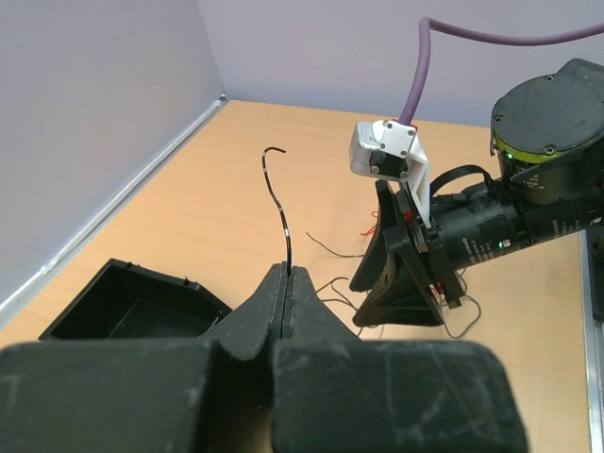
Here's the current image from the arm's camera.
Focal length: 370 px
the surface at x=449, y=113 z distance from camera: 71.8 cm.
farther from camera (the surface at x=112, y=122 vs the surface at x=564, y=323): The surface at x=112, y=122.
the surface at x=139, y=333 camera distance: 47.6 cm.
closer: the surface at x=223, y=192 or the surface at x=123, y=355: The surface at x=123, y=355.
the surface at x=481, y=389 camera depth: 3.1 cm.
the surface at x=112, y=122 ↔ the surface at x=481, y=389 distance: 73.6 cm.
